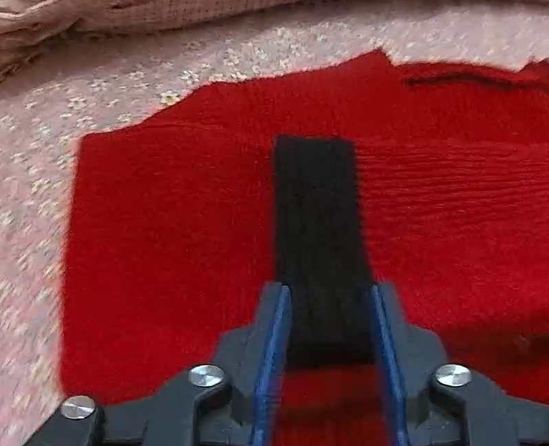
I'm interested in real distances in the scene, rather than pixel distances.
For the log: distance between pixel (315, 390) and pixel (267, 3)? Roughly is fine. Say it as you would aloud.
twenty-eight centimetres

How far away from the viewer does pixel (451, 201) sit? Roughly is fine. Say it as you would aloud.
sixteen centimetres

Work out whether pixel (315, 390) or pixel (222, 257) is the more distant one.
pixel (222, 257)

